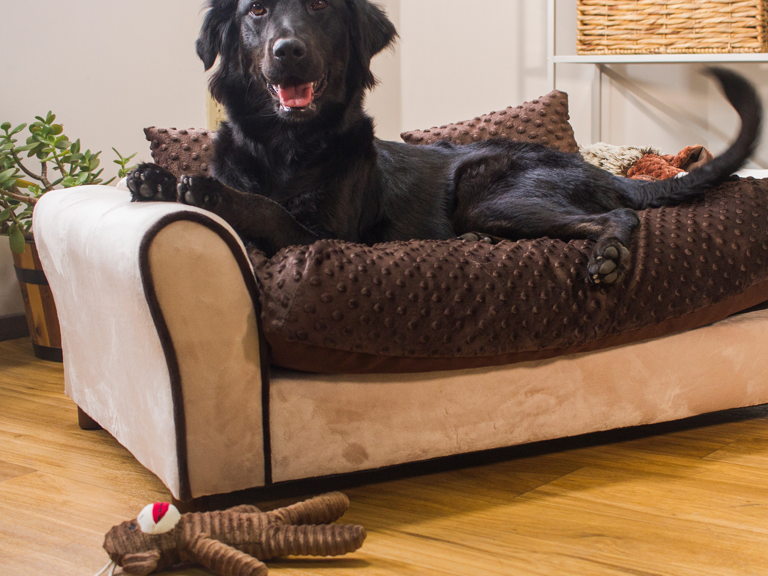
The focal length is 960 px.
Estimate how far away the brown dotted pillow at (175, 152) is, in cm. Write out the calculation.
Edges: (144, 132), (216, 132)
Physical size ≈ 15.1 cm
Size in the image = 216 - 144 = 72 px
Distance from the camera = focal length · physical size / size in the image = 960 · 15.1 / 72 = 201.3 cm
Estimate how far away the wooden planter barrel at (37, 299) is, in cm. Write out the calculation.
Edges: (26, 239), (54, 361)
Physical size ≈ 33.8 cm
Size in the image = √((54 - 26)² + (361 - 239)²) = 125 px
Distance from the camera = focal length · physical size / size in the image = 960 · 33.8 / 125 = 259.6 cm
